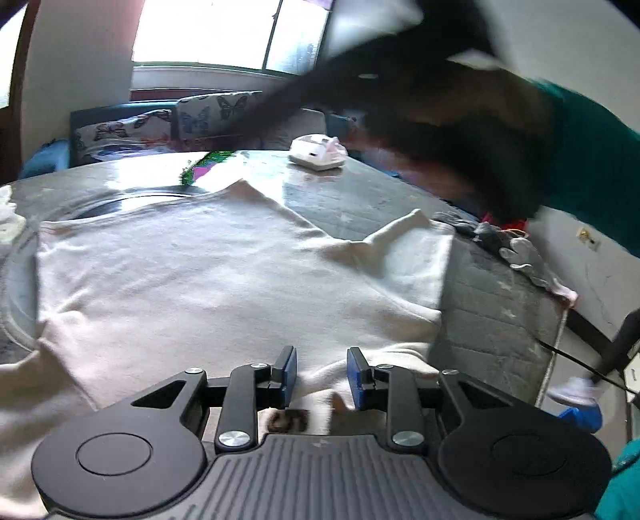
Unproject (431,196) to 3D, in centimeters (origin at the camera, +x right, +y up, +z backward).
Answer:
(25.7, 20.1, -65.2)

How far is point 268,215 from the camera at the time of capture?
0.34 metres

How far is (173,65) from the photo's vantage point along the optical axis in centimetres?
175.7

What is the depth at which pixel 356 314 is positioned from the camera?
0.746 ft

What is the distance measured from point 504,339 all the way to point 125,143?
6.067ft

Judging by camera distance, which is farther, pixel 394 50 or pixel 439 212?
pixel 439 212

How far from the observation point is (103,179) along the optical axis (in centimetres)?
35.9

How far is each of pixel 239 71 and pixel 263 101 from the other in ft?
9.46

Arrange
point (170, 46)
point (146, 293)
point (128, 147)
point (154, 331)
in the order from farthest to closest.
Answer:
1. point (170, 46)
2. point (128, 147)
3. point (146, 293)
4. point (154, 331)

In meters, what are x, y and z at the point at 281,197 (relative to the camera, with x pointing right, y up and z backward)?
(-0.059, 0.119, -0.410)

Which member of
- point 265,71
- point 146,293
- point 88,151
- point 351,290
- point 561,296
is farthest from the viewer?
point 265,71

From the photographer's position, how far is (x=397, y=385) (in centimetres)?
9.0

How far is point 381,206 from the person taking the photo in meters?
0.48

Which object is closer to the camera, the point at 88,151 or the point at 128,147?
the point at 88,151

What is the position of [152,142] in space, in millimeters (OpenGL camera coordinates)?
(-1000, 818, -1404)

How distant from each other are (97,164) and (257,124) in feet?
1.77

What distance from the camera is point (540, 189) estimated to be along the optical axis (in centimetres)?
13.9

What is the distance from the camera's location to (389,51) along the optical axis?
8.4 centimetres

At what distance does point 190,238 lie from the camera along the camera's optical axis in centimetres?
27.3

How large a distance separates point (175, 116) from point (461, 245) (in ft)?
5.88

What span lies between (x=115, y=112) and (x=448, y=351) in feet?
6.49

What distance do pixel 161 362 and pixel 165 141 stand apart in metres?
1.80

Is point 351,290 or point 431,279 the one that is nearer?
point 351,290
